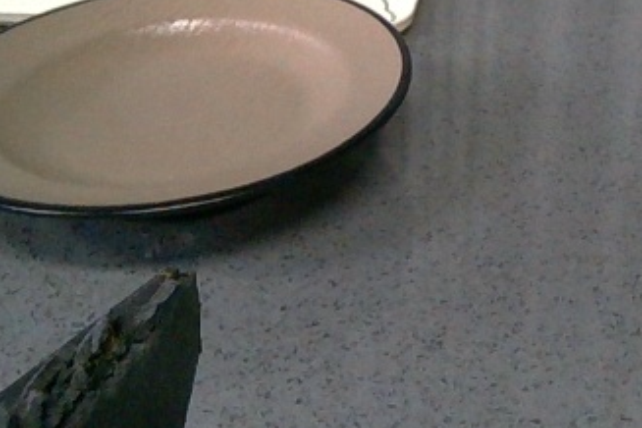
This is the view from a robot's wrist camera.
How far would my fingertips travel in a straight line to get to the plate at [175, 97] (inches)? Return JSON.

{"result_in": 13.4}

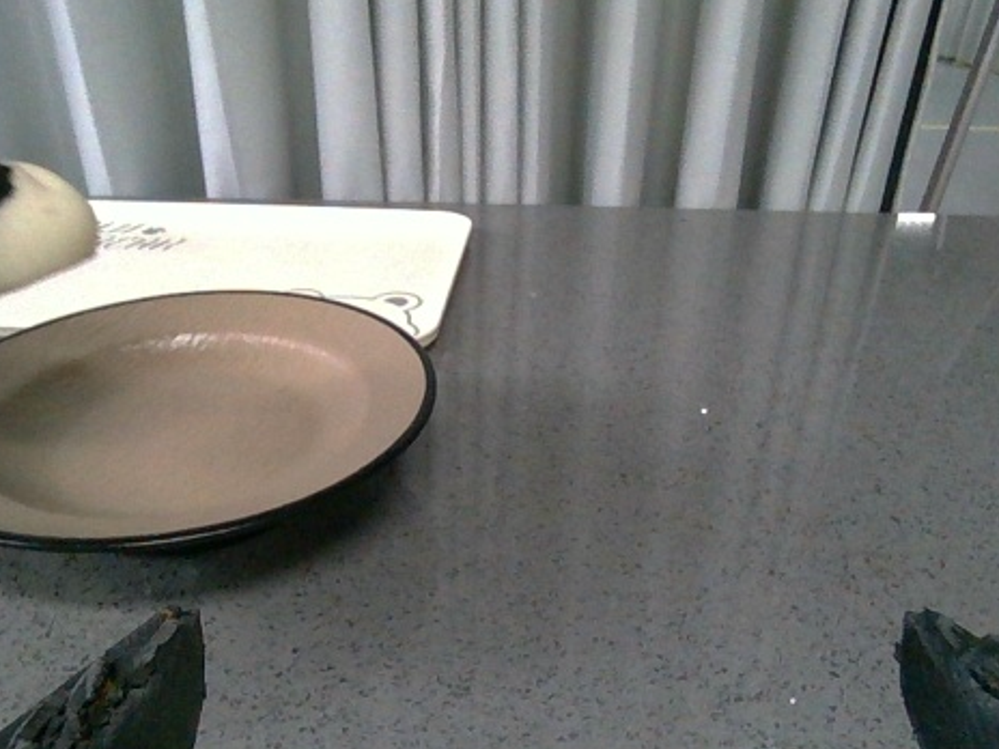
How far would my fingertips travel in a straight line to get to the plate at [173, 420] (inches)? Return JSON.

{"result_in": 13.3}

